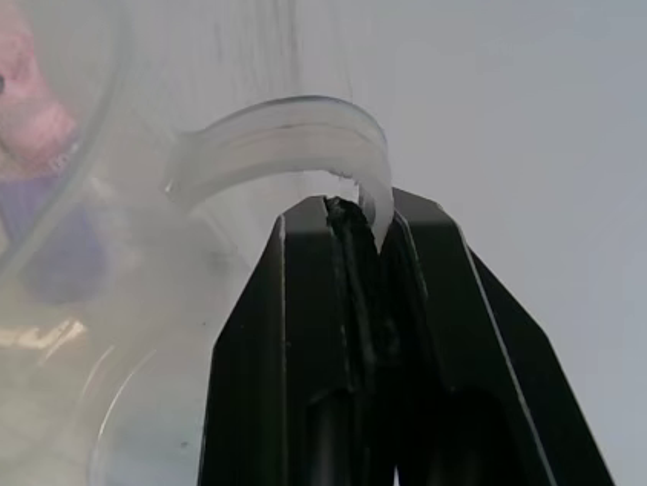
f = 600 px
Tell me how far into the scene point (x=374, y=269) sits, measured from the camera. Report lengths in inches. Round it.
3 in
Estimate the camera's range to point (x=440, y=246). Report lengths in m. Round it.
0.07 m
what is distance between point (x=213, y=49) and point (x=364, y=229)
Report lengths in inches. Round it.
23 in
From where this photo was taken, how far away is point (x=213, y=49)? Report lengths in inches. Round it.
24 in
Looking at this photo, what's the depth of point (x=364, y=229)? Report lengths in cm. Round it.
7 cm
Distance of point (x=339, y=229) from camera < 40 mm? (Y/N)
N
